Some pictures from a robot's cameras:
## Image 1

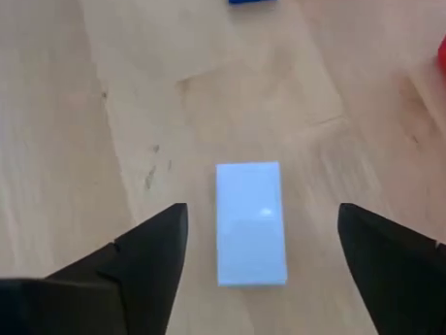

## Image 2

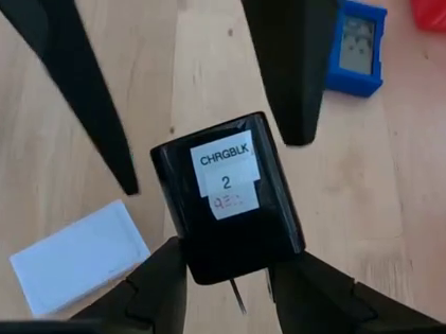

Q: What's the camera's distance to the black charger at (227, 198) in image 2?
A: About 8.6 cm
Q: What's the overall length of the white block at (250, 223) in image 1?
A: About 6.0 cm
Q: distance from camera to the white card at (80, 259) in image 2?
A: About 17.0 cm
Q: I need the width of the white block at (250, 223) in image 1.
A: About 3.3 cm
